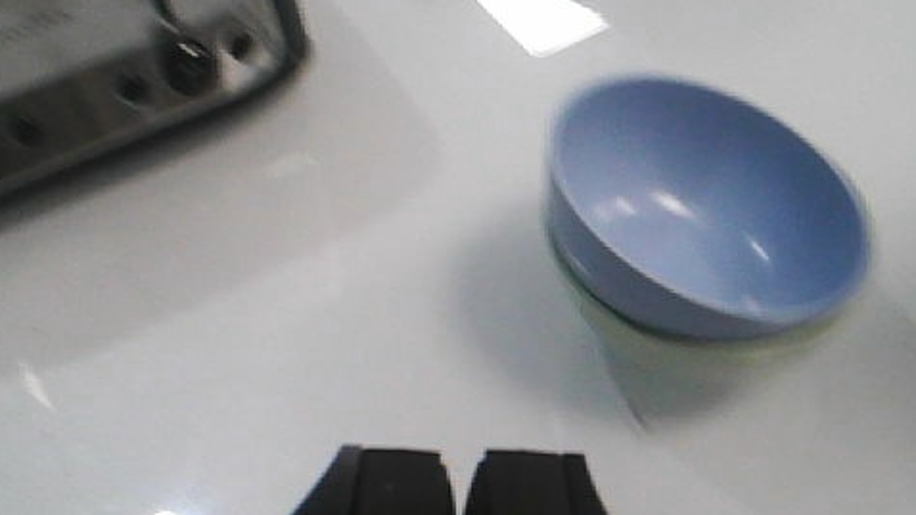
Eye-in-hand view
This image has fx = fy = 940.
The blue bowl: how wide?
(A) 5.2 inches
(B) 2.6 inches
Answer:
(A) 5.2 inches
